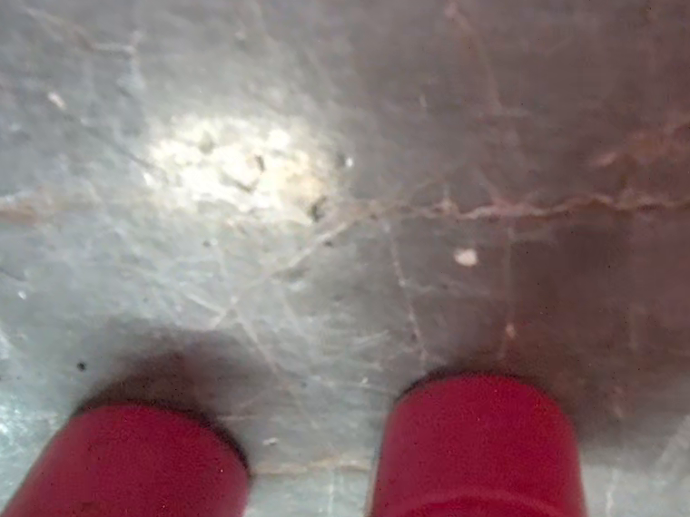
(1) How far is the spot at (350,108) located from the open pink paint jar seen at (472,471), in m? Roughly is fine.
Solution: I get 0.05 meters.
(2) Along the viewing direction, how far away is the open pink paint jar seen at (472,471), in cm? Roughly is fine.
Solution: Looks like 8 centimeters.
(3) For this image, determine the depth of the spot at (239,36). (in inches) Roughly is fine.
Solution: Roughly 3 inches from the viewpoint.
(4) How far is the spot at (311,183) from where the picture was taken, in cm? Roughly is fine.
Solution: I'd estimate 8 centimeters.
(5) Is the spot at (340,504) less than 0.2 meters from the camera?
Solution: yes
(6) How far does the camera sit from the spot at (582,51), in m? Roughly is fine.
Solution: The camera is 0.07 meters from the spot at (582,51).
